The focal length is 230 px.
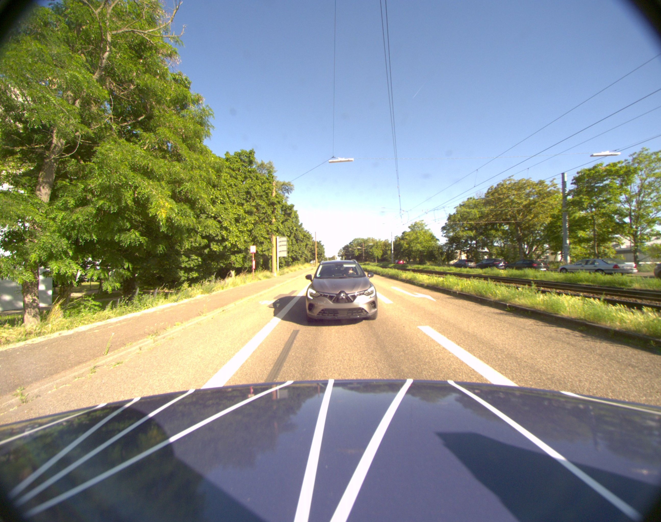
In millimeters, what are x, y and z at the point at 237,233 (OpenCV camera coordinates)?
(-5394, -1691, 13219)

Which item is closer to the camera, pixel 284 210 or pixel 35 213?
pixel 35 213

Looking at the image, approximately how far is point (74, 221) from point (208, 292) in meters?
6.86

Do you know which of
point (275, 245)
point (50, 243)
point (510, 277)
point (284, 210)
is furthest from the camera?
point (284, 210)

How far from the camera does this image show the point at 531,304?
6.50 meters

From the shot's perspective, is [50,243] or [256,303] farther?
[256,303]

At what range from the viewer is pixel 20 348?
4778mm

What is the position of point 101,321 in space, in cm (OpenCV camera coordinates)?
(-655, 166, 661)

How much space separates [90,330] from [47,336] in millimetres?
736

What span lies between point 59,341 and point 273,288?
10.1m

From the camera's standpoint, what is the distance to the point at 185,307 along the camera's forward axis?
908cm

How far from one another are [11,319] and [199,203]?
1572 centimetres

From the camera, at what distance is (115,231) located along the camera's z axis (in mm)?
6314

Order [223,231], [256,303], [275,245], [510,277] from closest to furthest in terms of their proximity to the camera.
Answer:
1. [256,303]
2. [223,231]
3. [510,277]
4. [275,245]

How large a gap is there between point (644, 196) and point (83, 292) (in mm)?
62616

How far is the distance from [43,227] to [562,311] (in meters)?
12.4

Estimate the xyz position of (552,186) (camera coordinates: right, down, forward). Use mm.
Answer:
(29651, -10368, 31171)

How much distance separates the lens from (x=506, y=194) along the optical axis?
1201 inches

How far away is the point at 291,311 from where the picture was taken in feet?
26.7

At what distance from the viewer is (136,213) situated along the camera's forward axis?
7792 millimetres

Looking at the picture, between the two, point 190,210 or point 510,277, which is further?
point 510,277

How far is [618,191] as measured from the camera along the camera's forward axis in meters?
22.9

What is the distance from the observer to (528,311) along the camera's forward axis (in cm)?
607
